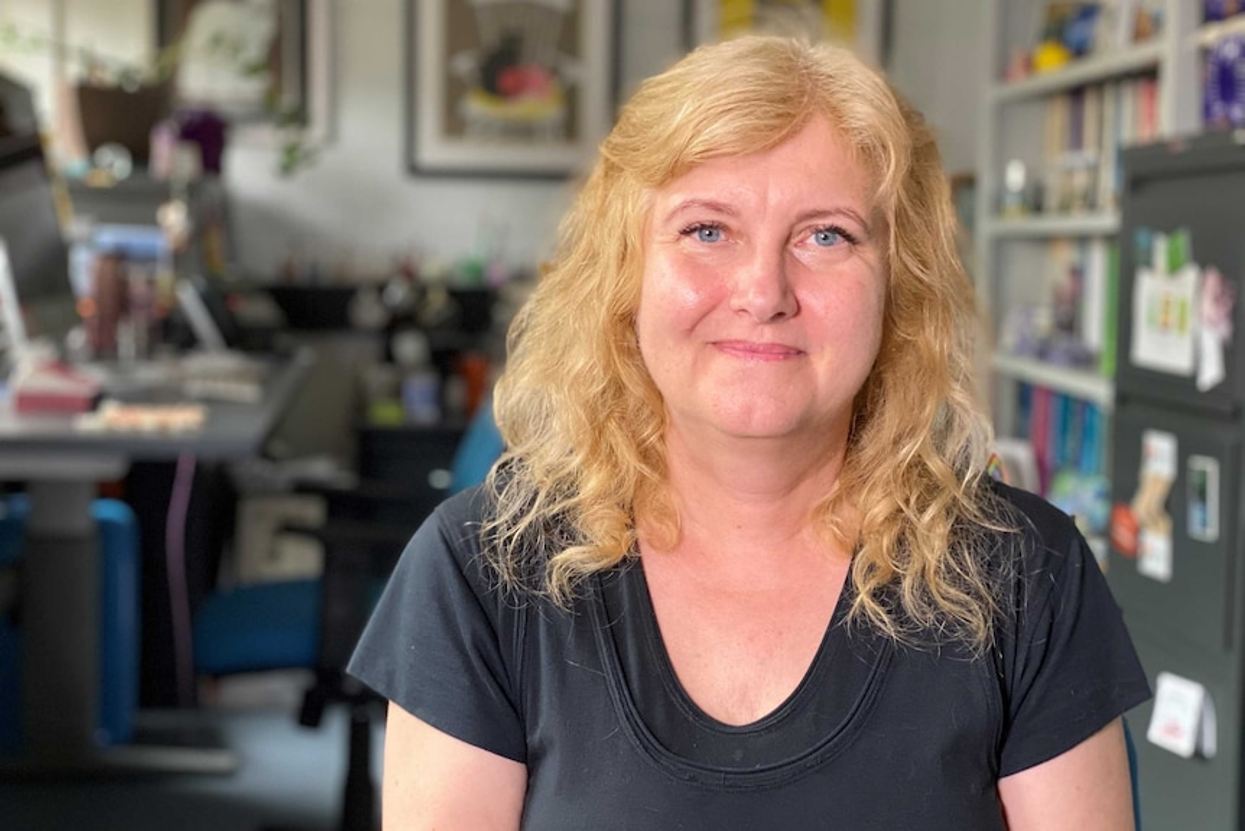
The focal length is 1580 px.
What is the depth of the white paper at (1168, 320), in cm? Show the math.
Edges: (1190, 264), (1185, 377)
Real size ≈ 18.8 cm
Size in pixels = sqrt((1190 - 1185)^2 + (377 - 264)^2) = 113 px
Distance from the camera = focal length * real size / size in pixels = 1580 * 18.8 / 113 = 262.9 cm
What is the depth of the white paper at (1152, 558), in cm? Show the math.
Edges: (1164, 527), (1163, 583)
Real size ≈ 9.2 cm
Size in pixels = sqrt((1164 - 1163)^2 + (583 - 527)^2) = 56 px
Distance from the camera = focal length * real size / size in pixels = 1580 * 9.2 / 56 = 259.6 cm
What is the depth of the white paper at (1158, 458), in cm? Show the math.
Edges: (1158, 430), (1158, 476)
Real size ≈ 7.7 cm
Size in pixels = 476 - 430 = 46 px
Distance from the camera = focal length * real size / size in pixels = 1580 * 7.7 / 46 = 264.5 cm
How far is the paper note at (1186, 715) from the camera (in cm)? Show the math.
Edges: (1181, 676), (1182, 758)
Real size ≈ 12.8 cm
Size in pixels = sqrt((1182 - 1181)^2 + (758 - 676)^2) = 82 px
Distance from the camera = focal length * real size / size in pixels = 1580 * 12.8 / 82 = 246.6 cm
